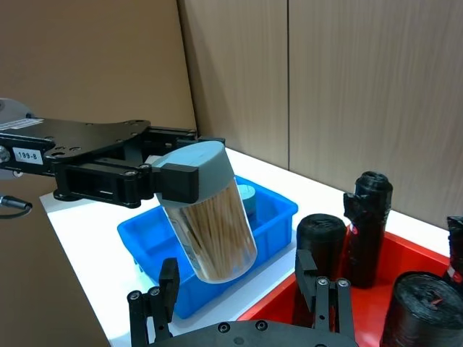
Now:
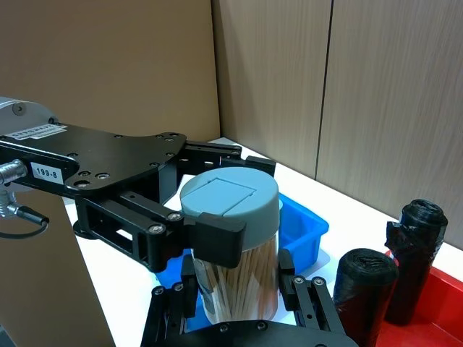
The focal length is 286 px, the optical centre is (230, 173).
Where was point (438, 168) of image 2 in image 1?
[392, 148]
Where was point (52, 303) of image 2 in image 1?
[39, 315]
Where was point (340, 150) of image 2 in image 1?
[308, 140]
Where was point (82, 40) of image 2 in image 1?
[54, 51]
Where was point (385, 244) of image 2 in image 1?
[344, 215]
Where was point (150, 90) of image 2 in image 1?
[124, 96]
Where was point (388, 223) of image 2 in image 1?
[344, 194]
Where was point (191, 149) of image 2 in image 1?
[153, 132]
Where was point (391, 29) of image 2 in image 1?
[340, 25]
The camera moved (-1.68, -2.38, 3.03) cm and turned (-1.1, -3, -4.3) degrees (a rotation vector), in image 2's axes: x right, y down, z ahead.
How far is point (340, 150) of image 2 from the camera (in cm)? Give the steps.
In image 1: (308, 140)
Lens distortion: small
With the camera's turn undone = (308, 140) rotated by (1.1, 3, 4.3) degrees = (327, 140)
Disparity in x = 327 - 340 = -13 px
Pixels from centre = 327 - 230 = 97 px
Depth = (focal length × move right - pixels from centre × move ahead) / disparity = (286 × (-1.68) - 97 × 3.03) / (-13) = (-480.48 - 293.91) / (-13) = -774.39 / (-13) = 59.6 cm
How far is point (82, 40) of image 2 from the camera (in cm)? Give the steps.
In image 1: (54, 51)
Lens distortion: small
With the camera's turn undone = (54, 51) rotated by (1.1, 3, 4.3) degrees = (82, 36)
Disparity in y = 36 - 40 = -4 px, too small to triangulate
Estimated depth ≈ 62.8 cm
